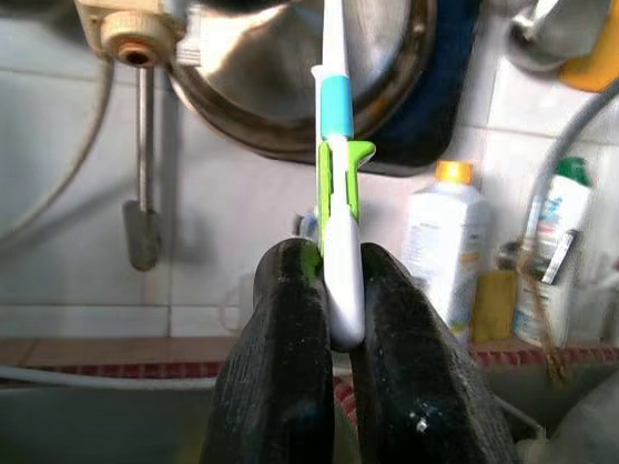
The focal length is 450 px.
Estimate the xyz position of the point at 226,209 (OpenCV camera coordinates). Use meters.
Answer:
(-0.091, -0.025, 0.488)

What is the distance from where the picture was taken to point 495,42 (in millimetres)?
544

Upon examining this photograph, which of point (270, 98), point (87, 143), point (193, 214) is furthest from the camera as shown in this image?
point (193, 214)

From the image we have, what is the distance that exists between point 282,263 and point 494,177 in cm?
56.0

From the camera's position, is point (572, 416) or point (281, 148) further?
point (572, 416)

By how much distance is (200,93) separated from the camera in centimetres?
42.1

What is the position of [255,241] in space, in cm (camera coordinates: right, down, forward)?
(-6.1, 1.0, 50.4)

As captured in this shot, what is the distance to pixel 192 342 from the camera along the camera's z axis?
487 mm

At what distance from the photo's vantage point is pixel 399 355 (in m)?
0.064

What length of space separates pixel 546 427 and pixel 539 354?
8.8 centimetres

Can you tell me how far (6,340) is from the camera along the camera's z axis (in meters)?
0.441

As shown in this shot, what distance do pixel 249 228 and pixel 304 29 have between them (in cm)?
21.3

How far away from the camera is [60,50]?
418mm

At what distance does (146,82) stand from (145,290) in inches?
8.45

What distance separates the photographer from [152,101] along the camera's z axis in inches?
16.68

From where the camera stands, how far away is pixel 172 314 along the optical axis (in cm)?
49.2

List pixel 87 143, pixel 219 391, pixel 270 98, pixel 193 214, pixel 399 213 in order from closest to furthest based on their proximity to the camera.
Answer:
pixel 219 391 < pixel 87 143 < pixel 270 98 < pixel 193 214 < pixel 399 213

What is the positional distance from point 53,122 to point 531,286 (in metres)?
0.575

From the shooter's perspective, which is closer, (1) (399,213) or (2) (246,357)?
(2) (246,357)

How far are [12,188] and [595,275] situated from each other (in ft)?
2.345

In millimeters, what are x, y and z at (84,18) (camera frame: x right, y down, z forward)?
(-136, -129, 265)

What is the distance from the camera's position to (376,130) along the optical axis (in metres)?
0.472

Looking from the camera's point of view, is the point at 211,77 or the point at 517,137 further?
the point at 517,137
